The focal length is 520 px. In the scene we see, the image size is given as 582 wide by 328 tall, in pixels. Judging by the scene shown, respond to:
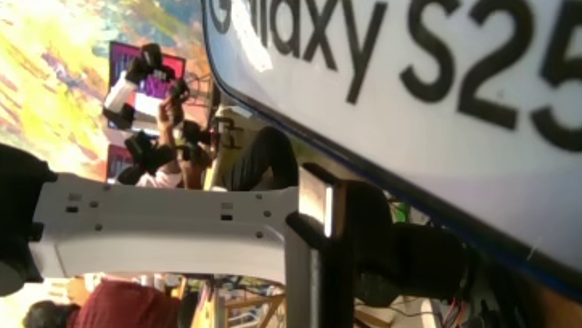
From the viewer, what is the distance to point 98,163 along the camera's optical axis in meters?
2.751

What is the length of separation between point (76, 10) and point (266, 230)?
7.307ft

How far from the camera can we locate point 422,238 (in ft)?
1.373

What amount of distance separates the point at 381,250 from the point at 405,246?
0.034 m

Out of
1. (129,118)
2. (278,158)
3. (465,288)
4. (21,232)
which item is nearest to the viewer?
(21,232)

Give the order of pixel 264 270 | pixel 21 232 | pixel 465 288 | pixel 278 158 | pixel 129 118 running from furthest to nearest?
pixel 129 118 → pixel 278 158 → pixel 465 288 → pixel 264 270 → pixel 21 232

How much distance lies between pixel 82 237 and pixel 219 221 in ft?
0.300

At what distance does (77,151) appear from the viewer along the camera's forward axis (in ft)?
8.893

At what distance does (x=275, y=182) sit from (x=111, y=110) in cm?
92.3

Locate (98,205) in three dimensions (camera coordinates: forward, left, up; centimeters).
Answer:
(36.4, 13.3, -2.9)

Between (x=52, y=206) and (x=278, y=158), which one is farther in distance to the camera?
(x=278, y=158)

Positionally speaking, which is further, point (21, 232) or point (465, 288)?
point (465, 288)

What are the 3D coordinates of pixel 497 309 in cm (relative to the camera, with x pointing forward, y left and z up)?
(38.4, -15.7, -11.1)

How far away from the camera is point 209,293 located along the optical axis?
1661 mm

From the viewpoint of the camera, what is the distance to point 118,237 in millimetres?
355

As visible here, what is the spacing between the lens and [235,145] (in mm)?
2128

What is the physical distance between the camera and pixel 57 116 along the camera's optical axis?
2584 millimetres

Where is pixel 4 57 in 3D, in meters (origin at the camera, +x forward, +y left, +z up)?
(2.378, 1.266, 0.469)

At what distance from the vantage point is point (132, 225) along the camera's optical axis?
0.359m

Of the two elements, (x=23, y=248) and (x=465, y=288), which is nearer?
(x=23, y=248)

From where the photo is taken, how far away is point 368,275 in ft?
1.282

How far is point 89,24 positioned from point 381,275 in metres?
2.267

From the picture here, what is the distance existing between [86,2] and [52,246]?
2184 millimetres
